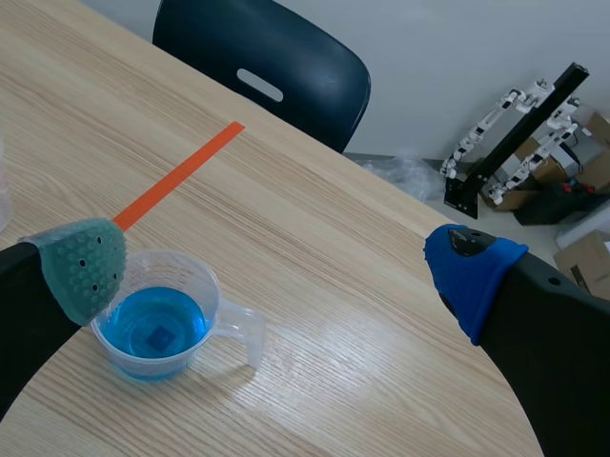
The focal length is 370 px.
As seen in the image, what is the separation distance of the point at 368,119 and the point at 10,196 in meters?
1.376

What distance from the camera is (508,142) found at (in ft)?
5.447

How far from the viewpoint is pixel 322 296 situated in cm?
43.2

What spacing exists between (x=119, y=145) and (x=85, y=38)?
0.763 ft

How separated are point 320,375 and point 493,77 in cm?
156.5

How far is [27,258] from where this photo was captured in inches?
3.00

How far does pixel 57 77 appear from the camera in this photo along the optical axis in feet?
1.613

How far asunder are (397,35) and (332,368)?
1.207 meters

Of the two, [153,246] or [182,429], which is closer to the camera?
[182,429]

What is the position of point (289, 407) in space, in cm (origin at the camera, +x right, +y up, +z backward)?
(-2.0, -17.0, -34.7)

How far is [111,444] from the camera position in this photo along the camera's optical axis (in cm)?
28.6

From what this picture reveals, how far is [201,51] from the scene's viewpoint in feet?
2.364

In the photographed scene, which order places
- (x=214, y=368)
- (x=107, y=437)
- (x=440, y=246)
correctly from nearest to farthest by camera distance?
(x=440, y=246) → (x=107, y=437) → (x=214, y=368)

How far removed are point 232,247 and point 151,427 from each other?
0.195 m

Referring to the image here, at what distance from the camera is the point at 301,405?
35.3 centimetres

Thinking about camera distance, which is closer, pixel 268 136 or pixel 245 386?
pixel 245 386

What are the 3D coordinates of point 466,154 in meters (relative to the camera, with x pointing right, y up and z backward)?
(0.776, 0.359, -1.854)

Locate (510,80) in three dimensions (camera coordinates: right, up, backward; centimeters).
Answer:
(84.2, 61.8, -155.8)

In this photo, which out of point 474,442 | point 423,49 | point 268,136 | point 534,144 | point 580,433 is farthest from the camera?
point 534,144

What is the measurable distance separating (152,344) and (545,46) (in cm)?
175.1

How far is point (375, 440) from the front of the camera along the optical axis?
35.6cm

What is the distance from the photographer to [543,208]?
1932 mm

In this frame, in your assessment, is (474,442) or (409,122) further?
(409,122)
